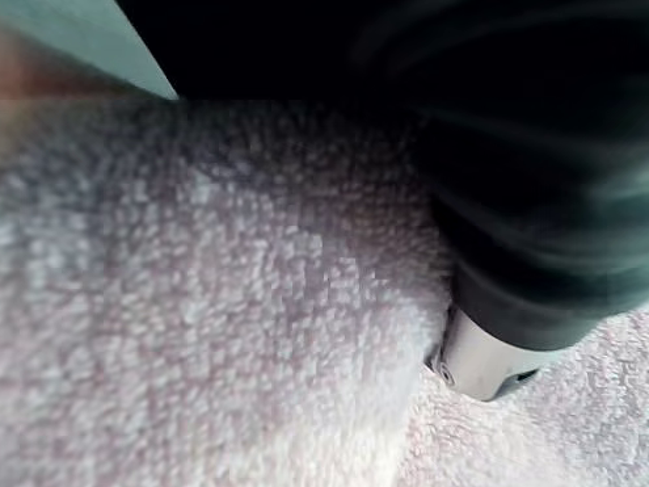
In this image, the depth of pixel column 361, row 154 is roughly 0.09 m.
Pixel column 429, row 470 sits 0.10 m from the camera.
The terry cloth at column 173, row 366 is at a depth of 0.10 m.
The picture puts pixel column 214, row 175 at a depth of 0.09 m.
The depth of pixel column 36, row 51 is 0.09 m.
